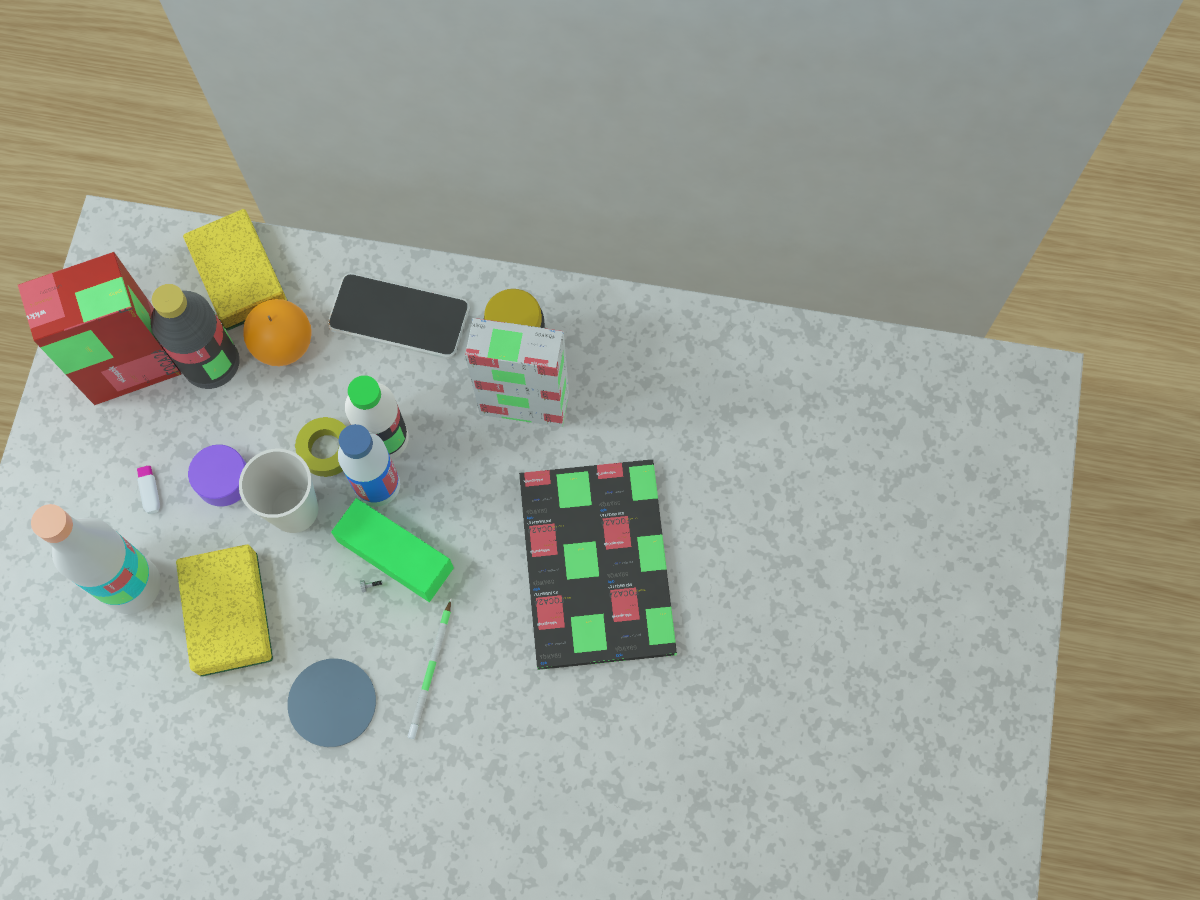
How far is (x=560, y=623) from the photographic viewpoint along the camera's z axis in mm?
1485

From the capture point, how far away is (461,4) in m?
1.687

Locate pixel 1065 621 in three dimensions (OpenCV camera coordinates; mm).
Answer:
(693, 255, 2257)

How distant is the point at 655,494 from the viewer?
1.526m

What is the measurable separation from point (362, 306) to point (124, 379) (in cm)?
25.3

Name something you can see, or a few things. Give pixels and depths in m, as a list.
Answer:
- block [392,550]: 1.483 m
- pen [430,671]: 1.476 m

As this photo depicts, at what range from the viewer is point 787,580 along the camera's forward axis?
1.509 meters

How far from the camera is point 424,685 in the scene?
1.472 metres

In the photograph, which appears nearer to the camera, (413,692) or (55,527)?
(55,527)

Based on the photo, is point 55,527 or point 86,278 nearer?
point 55,527

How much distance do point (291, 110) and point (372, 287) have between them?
1.614ft

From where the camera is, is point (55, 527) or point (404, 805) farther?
point (404, 805)

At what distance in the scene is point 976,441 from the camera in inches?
61.14

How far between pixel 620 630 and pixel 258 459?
388 millimetres

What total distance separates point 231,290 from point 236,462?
189 millimetres

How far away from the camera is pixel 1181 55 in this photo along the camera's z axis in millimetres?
2565

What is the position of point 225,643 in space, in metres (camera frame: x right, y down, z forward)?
(-0.361, 0.186, 1.460)

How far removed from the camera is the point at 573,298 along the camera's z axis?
1609mm
